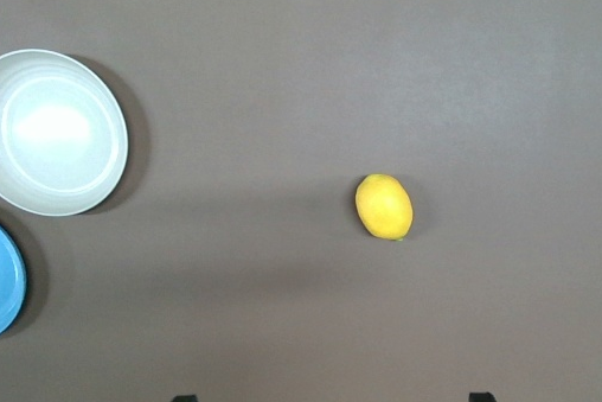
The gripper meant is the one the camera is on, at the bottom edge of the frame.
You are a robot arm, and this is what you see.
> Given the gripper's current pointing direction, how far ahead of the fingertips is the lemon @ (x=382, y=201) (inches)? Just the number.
15.4
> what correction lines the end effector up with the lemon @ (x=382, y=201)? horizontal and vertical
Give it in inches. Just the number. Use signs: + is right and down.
1.4, -2.1
